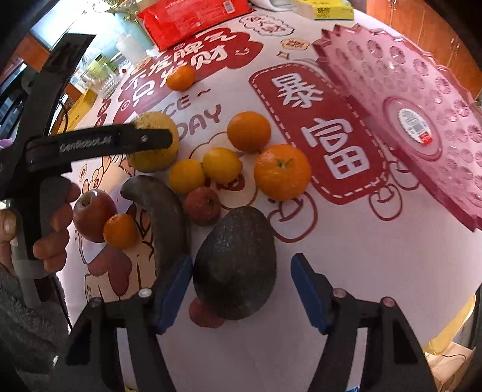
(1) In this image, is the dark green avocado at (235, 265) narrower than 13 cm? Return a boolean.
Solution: True
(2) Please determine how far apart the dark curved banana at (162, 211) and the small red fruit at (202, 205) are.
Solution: 3.9 cm.
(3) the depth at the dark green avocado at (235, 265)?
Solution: 10.2 cm.
